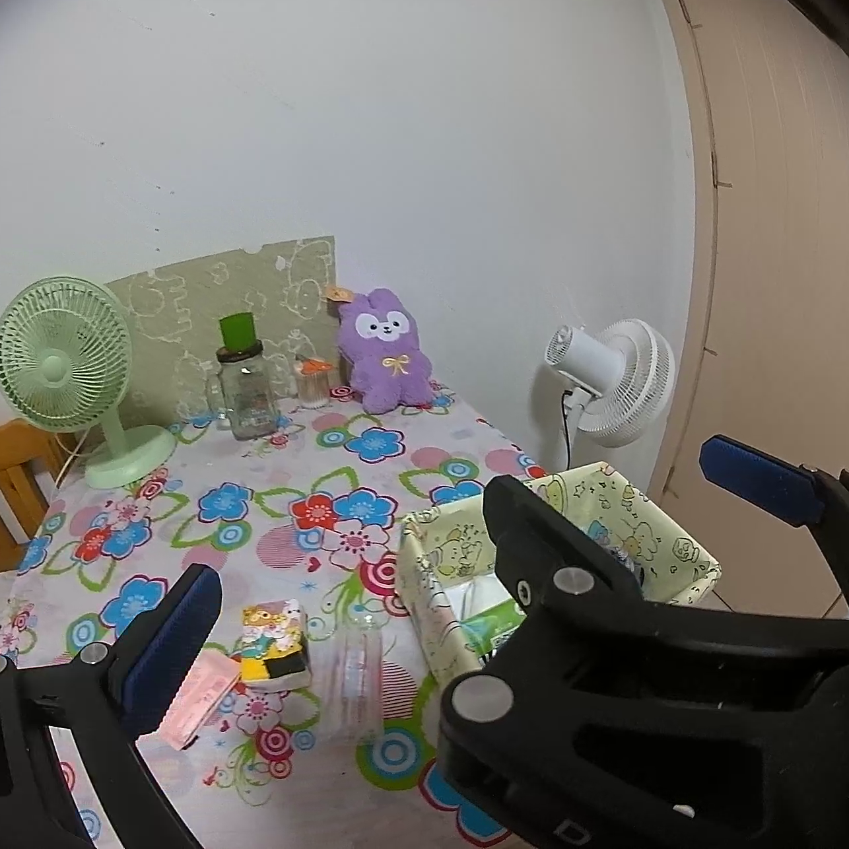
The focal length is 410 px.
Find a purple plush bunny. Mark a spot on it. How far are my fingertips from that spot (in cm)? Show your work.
Where the fingertips would meet: at (385, 558), depth: about 13.1 cm
Purple plush bunny: at (379, 331), depth: about 63.6 cm
Ahead = object depth - fingertip depth = 63.6 - 13.1 = 50.5 cm
Right of the fingertips: about -0.9 cm
Down from the fingertips: about -23.0 cm
Straight-line distance = sqrt(ahead^2 + right^2 + down^2) = sqrt(50.5^2 + (-0.9)^2 + (-23.0)^2) = 55.5 cm
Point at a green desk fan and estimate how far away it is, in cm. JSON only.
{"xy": [64, 340], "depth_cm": 36.1}
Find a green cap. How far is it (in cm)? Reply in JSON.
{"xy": [236, 329], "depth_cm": 53.2}
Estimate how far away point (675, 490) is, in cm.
113.5
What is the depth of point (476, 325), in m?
0.80
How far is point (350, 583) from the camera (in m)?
0.36
